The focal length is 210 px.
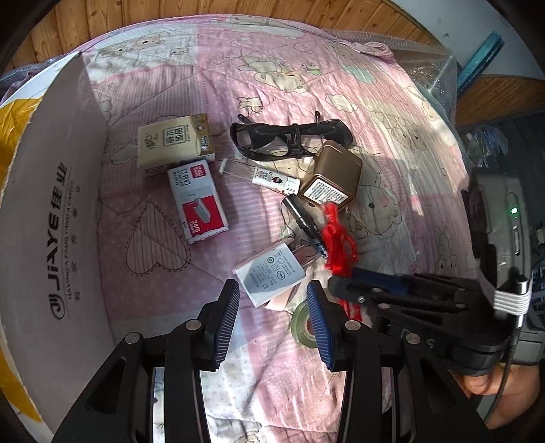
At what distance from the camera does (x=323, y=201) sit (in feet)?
0.66

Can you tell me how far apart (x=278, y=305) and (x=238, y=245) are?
0.06 metres

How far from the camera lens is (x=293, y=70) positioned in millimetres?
278

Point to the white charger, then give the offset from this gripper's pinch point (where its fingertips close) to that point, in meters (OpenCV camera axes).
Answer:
(271,273), offset (0.000, -0.004, 0.017)

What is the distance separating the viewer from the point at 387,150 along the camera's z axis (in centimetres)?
27.9

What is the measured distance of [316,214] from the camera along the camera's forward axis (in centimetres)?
21.1

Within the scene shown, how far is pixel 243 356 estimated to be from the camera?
15.5 cm

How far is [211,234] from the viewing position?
16.5cm

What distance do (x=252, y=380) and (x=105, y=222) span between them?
19.9cm

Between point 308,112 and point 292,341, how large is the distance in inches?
10.81

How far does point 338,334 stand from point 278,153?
193 millimetres

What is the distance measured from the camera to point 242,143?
0.20m

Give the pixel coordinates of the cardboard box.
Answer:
[51, 211]

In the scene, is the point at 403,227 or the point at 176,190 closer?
the point at 176,190

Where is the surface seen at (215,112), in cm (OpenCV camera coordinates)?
(-6.7, -13.9, 21.2)

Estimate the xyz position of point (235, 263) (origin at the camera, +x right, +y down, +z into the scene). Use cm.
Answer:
(-3.1, 2.9, 17.7)

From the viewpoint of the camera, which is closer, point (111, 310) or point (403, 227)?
point (111, 310)

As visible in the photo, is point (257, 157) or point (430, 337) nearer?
point (430, 337)

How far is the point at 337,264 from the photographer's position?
0.18 meters
